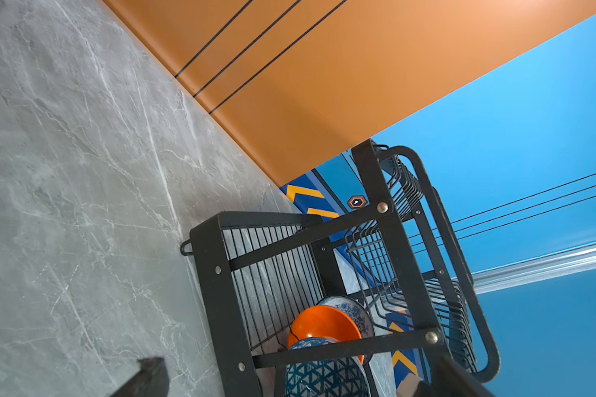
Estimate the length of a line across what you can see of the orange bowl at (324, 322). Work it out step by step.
Real span ~ 9.5 cm
Opposite edges: (290, 328), (353, 320)
Span in pixels = sqrt((353 - 290)**2 + (328 - 320)**2) = 64 px
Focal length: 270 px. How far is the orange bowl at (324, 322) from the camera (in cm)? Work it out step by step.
Depth = focal length * real span / span in pixels = 270 * 9.5 / 64 = 40.1 cm
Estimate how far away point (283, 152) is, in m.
0.548
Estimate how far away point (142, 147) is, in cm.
33.4
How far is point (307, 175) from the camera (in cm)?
59.1
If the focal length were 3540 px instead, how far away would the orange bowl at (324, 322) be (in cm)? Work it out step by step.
Depth = focal length * real span / span in pixels = 3540 * 9.5 / 64 = 525.5 cm
